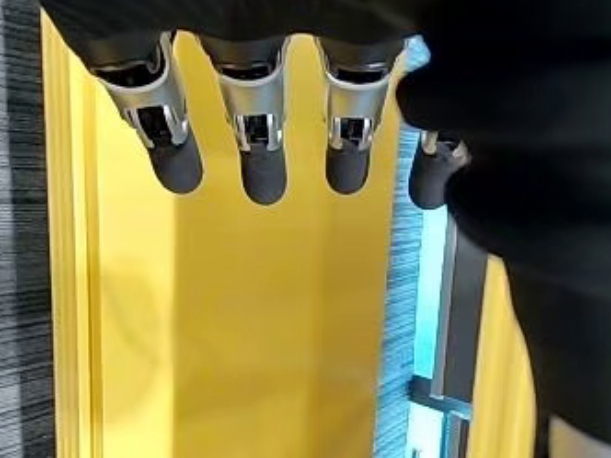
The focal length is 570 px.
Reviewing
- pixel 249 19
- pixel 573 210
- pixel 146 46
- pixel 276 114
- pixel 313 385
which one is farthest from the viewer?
pixel 313 385

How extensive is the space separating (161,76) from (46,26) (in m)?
0.339

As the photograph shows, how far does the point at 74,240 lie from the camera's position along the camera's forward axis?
39.1cm

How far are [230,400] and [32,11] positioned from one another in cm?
40.1

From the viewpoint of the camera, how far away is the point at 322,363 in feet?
2.069

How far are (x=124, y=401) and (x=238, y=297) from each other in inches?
5.57

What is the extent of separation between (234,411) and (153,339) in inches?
4.89

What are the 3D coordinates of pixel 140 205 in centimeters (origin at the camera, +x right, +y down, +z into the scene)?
(-12.3, -1.7, 43.3)

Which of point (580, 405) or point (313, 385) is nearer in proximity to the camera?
point (580, 405)

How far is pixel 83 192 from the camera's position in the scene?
396 mm

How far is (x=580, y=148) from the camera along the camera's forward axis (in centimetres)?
5.1

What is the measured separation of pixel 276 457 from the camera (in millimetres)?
566

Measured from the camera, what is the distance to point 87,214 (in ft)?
1.305

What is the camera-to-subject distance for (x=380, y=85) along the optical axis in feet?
0.499

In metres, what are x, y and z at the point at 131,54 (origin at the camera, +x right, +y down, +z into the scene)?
(-0.034, -0.034, 0.118)

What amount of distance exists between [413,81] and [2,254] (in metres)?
0.546

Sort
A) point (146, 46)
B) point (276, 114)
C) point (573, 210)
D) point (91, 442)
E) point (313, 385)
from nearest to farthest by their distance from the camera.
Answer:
point (573, 210), point (146, 46), point (276, 114), point (91, 442), point (313, 385)

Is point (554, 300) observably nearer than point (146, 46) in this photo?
Yes

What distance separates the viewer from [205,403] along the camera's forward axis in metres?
0.485

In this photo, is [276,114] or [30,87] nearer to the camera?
[276,114]

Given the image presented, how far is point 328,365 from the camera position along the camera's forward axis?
2.093 feet

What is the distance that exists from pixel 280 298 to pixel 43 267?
0.233 metres

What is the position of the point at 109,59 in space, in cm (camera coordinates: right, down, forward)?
(-3.8, -3.3, 11.8)
